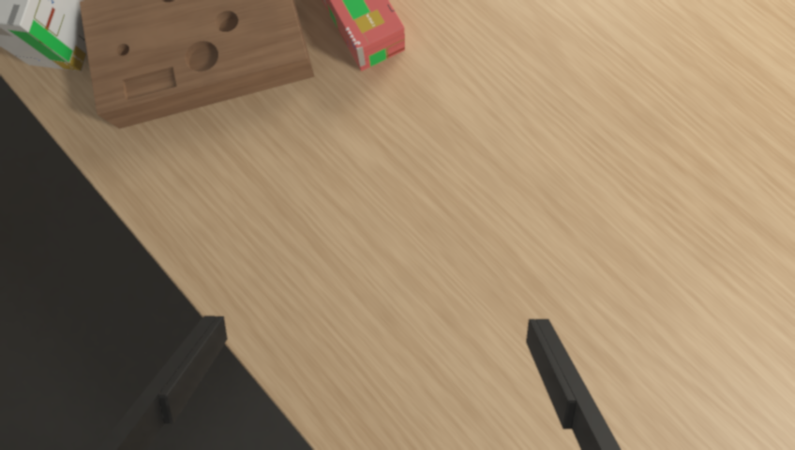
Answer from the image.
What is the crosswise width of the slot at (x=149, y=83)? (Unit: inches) 0.9
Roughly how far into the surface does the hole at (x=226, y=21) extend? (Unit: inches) 0.5
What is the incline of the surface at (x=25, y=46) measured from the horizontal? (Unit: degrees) 90
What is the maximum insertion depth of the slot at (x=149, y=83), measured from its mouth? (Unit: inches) 0.2
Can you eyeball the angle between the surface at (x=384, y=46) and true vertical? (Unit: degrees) 0
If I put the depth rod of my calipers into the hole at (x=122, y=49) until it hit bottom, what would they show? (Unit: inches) 0.3
